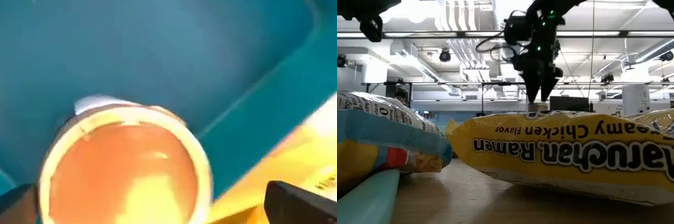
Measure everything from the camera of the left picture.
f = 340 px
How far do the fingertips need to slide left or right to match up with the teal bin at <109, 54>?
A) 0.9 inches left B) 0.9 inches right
A) 0.9 inches left
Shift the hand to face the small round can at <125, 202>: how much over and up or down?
0.5 inches left / 0.0 inches down.
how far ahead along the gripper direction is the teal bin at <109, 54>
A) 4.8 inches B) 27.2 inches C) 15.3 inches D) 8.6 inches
A) 4.8 inches
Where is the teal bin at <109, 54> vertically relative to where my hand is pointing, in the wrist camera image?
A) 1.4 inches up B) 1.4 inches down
A) 1.4 inches up
